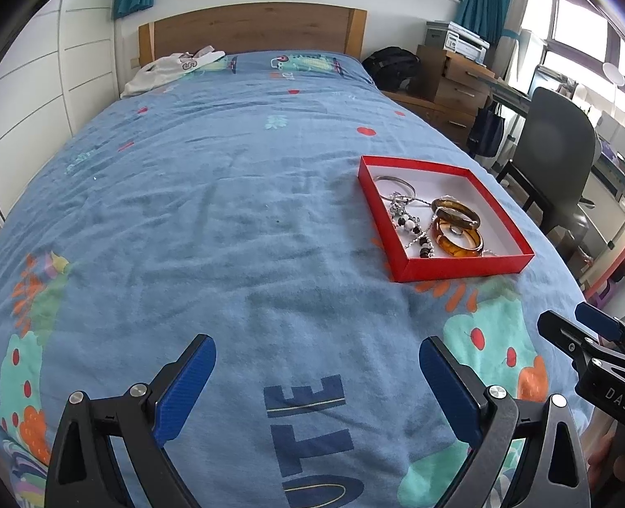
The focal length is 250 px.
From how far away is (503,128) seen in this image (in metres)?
1.217

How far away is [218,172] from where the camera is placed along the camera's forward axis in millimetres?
343

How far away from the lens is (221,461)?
0.129 m

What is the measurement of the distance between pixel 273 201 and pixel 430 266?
0.192 metres

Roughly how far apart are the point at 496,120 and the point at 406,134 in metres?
1.327

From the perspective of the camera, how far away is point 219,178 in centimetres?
33.1

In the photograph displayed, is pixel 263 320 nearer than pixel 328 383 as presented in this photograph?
No

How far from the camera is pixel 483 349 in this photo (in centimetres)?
19.1

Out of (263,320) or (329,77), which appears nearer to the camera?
(263,320)

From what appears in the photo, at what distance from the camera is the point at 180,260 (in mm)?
237

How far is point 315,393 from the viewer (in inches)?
6.67

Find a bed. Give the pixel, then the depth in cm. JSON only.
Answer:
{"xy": [229, 231], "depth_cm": 26.4}

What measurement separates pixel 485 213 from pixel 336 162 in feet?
0.833

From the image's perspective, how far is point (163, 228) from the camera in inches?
10.50

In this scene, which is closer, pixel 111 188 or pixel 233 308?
pixel 233 308

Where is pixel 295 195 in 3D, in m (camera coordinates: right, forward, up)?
(-0.021, 0.312, 0.074)

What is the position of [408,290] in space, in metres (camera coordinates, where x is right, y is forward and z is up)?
(0.094, 0.234, -0.036)

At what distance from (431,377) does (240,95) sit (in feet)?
2.780
